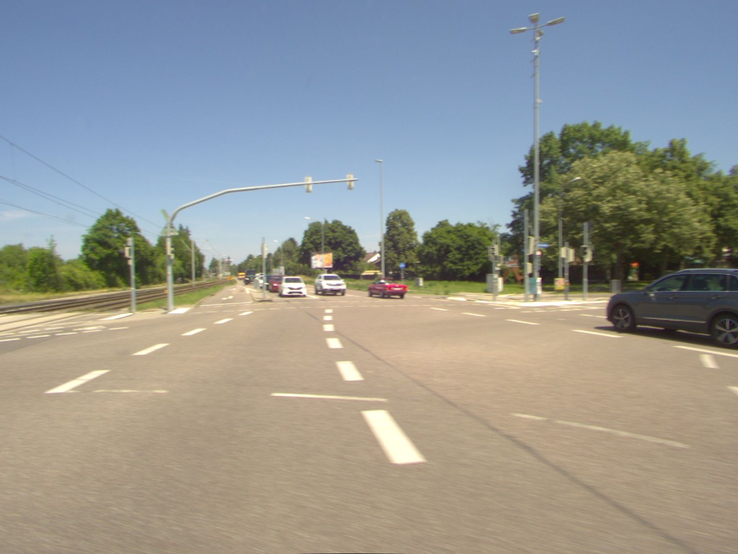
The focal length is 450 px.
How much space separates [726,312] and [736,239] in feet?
175

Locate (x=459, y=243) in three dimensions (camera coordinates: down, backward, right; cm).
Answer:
(-533, -7727, 1518)

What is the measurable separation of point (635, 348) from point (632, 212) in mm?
30523

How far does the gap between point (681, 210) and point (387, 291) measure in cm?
2492

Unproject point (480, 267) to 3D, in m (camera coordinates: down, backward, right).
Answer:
(-1.50, -76.18, 18.39)

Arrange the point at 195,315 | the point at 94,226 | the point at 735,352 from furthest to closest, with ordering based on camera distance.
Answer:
the point at 94,226, the point at 195,315, the point at 735,352

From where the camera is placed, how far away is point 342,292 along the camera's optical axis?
3415 cm

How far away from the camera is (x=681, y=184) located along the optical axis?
144 feet

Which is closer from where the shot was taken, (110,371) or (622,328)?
(110,371)

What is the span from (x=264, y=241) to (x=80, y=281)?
3626 cm

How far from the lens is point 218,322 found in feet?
48.8

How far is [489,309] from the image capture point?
20410mm

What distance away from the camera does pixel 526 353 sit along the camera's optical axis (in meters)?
8.83

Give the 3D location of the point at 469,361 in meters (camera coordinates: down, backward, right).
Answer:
(1.44, -8.08, 1.78)

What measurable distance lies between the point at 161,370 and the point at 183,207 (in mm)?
16364

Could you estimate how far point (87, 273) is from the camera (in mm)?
54686

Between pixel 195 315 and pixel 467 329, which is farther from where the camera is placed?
pixel 195 315

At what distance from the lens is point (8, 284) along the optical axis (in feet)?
130

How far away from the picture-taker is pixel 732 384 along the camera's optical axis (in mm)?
6555

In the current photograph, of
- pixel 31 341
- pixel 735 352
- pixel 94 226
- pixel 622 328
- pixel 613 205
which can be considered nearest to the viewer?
pixel 735 352

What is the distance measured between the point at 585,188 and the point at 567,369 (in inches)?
1548

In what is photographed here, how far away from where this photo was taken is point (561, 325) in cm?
1419

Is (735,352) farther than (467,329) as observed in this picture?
No
